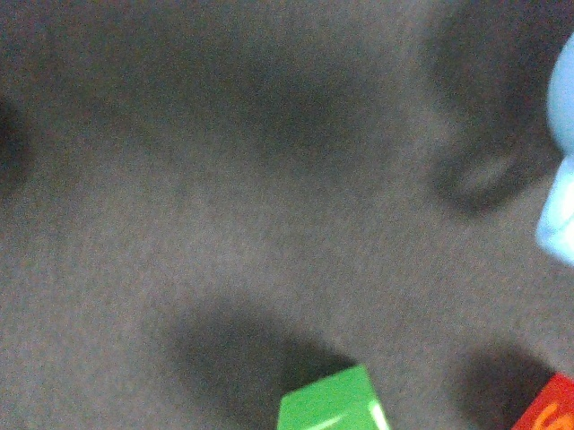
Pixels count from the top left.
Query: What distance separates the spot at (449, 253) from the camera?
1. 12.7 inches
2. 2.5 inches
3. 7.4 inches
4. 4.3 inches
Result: 3. 7.4 inches
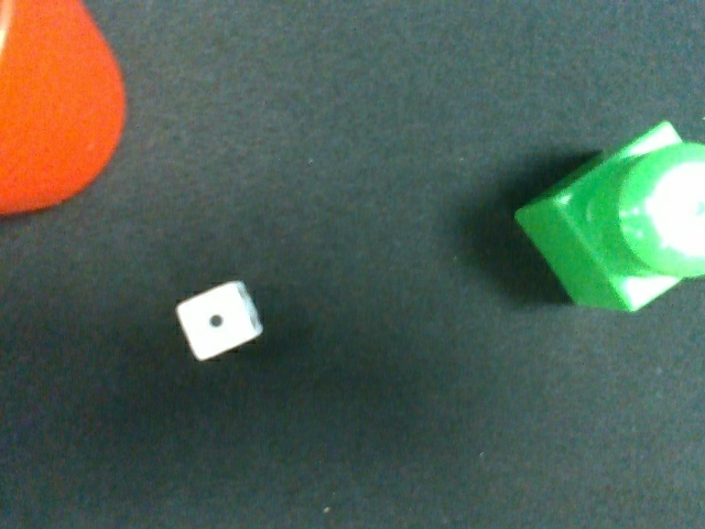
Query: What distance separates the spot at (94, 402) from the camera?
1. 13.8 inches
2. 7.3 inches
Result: 2. 7.3 inches
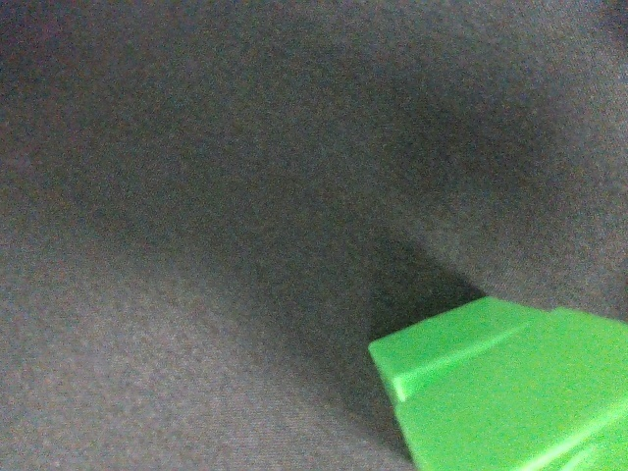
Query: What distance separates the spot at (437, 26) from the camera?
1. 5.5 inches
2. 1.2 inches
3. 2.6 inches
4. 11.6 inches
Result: 1. 5.5 inches
